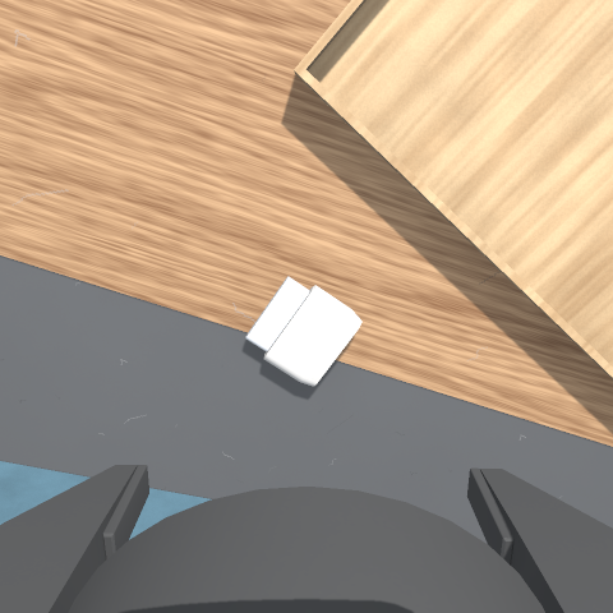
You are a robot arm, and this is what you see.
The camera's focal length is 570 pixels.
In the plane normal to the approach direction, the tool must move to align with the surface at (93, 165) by 8.3 cm left and 7.3 cm up.
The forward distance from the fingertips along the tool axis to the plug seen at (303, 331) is 8.8 cm.
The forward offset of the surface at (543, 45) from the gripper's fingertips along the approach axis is 9.3 cm.
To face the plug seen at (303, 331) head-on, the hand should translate 0.2 cm left and 0.9 cm up.
